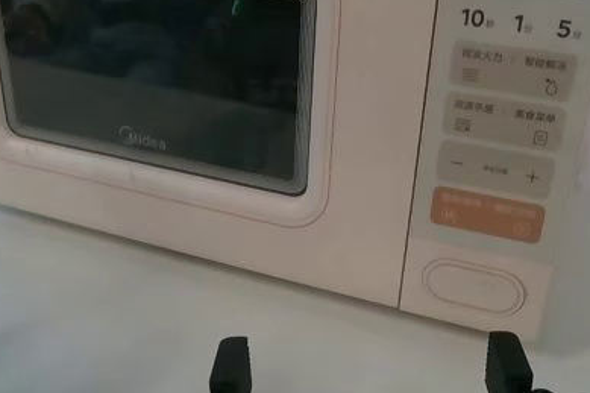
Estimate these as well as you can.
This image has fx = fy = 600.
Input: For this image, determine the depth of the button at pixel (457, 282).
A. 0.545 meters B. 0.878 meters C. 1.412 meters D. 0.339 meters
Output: D.
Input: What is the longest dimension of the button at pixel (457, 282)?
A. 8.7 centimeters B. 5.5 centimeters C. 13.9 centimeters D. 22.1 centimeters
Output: B.
